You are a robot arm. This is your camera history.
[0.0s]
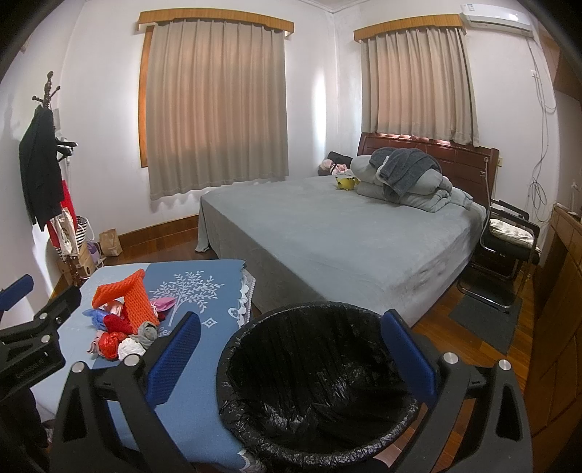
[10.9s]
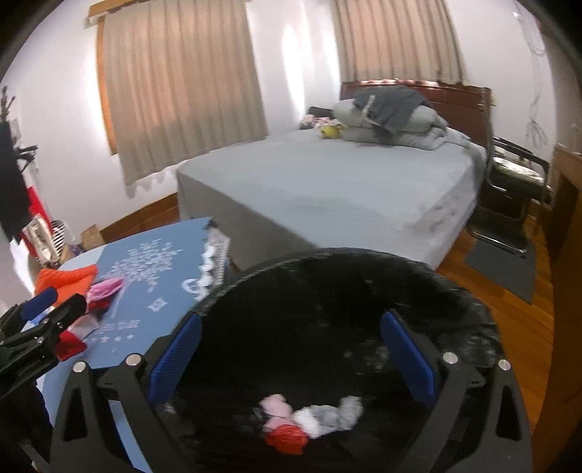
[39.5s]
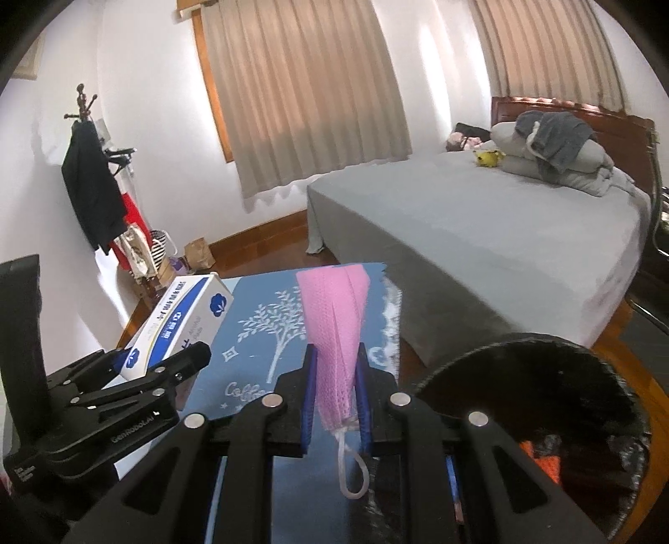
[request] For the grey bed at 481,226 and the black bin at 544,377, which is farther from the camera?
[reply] Looking at the grey bed at 481,226 and the black bin at 544,377, the one further back is the grey bed.
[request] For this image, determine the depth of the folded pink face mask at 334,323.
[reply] Along the camera's viewing axis, the folded pink face mask at 334,323 is 0.13 meters out.
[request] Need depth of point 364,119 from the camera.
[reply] By my estimate, point 364,119 is 1.94 meters from the camera.
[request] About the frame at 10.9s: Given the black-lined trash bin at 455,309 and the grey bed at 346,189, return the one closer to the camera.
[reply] From the camera's viewpoint, the closer of the black-lined trash bin at 455,309 and the grey bed at 346,189 is the black-lined trash bin.
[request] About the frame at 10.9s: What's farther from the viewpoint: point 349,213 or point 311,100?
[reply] Between point 349,213 and point 311,100, the greater distance from the camera belongs to point 311,100.
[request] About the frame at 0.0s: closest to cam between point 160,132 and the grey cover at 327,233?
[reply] Between point 160,132 and the grey cover at 327,233, the one more in the foreground is the grey cover at 327,233.
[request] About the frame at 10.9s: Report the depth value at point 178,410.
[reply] Measured from the camera, point 178,410 is 0.14 meters away.
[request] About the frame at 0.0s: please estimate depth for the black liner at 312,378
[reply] The z-distance from the camera to the black liner at 312,378 is 0.41 meters.
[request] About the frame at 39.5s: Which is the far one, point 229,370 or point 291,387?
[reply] Comparing point 229,370 with point 291,387, the object at greater depth is point 229,370.
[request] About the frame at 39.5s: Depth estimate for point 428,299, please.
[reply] The picture puts point 428,299 at a depth of 0.66 meters.
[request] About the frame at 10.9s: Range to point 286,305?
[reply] The range from the camera to point 286,305 is 0.29 meters.
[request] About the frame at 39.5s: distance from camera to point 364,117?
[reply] Point 364,117 lies at roughly 1.93 meters from the camera.
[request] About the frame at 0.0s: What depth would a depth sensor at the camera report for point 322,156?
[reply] Along the camera's viewing axis, point 322,156 is 2.98 meters out.
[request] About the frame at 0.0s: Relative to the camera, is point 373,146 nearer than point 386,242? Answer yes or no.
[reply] No.
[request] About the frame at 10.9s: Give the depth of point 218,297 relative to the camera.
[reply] From where the picture was taken, point 218,297 is about 0.25 meters away.
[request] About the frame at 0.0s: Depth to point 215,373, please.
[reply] The distance between the lens and point 215,373 is 0.31 meters.
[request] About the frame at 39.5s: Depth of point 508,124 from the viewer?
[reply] The distance between the camera and point 508,124 comes out to 1.02 meters.
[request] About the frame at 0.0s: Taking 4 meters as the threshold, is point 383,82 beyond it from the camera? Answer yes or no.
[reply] No.
